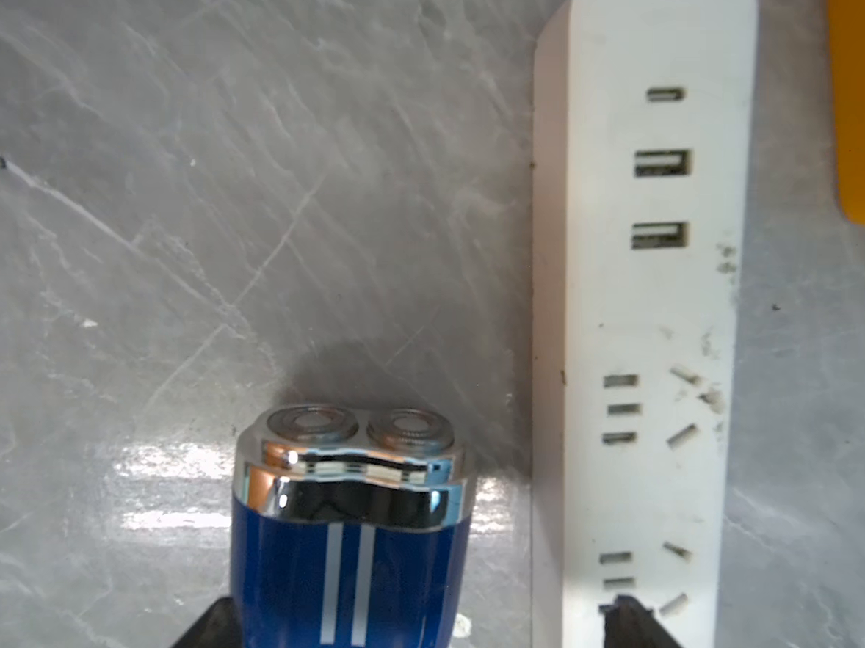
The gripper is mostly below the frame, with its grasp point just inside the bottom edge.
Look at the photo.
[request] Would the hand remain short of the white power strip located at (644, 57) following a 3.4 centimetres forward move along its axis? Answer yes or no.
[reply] Yes.
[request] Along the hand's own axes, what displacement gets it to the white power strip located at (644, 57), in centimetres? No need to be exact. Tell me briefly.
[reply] Go 4 centimetres right, 9 centimetres up and 5 centimetres forward.
